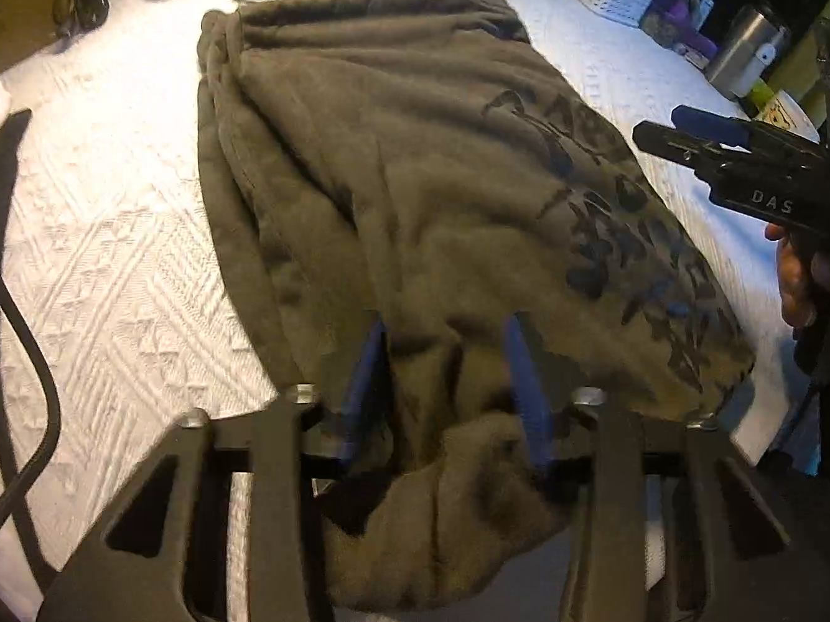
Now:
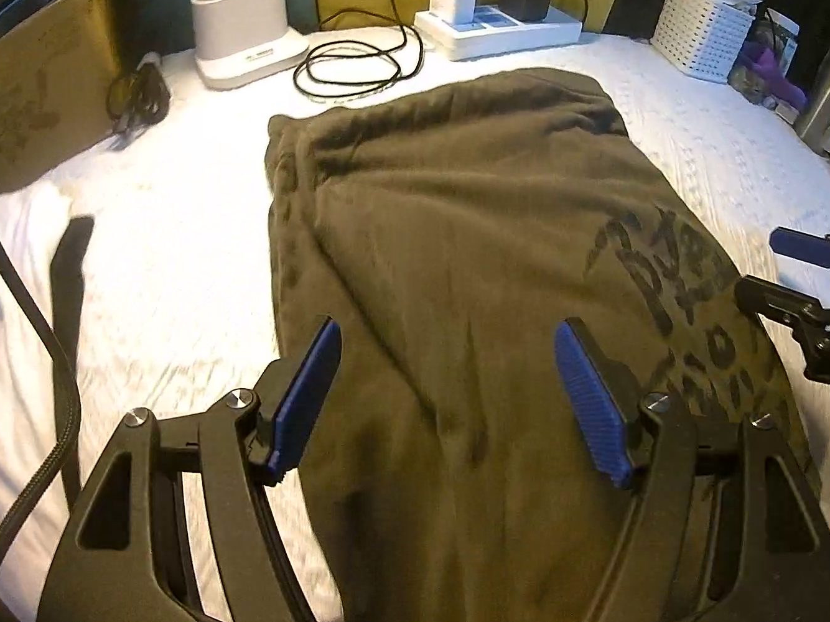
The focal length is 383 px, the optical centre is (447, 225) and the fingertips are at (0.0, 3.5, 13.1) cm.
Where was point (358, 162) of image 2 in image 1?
[280, 39]
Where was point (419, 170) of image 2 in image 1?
[336, 47]
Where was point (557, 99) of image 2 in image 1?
[467, 7]
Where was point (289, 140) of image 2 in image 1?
[221, 24]
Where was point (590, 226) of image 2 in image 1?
[487, 92]
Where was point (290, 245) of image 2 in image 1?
[217, 96]
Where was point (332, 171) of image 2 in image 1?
[257, 44]
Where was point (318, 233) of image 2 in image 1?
[242, 83]
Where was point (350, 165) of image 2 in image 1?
[273, 41]
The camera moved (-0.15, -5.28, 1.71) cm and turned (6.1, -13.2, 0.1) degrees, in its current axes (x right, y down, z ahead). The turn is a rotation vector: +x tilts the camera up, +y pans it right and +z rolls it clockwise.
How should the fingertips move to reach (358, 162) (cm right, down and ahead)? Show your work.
In image 1: (280, 39)
Lens distortion: too large to triangulate
Depth by eye ≈ 19.9 cm
Right of the camera ≈ -4.8 cm
Down from the camera ≈ -3.4 cm
Offset = (right, down, depth) - fingertips = (-4.8, -3.4, 19.9) - (0.0, 3.5, 13.1) = (-4.8, -6.9, 6.8) cm
Between the fingers? no
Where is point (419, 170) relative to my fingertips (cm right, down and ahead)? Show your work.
In image 1: (336, 47)
Lens distortion: too large to triangulate
Depth by eye ≈ 20.5 cm
Right of the camera = (x - centre x) · depth / focal length = (419 - 447) · 20.5 / 383 = -1.5 cm
Down from the camera = (y - centre y) · depth / focal length = (170 - 225) · 20.5 / 383 = -2.9 cm
Offset = (right, down, depth) - fingertips = (-1.5, -2.9, 20.5) - (0.0, 3.5, 13.1) = (-1.5, -6.4, 7.4) cm
Between the fingers? no
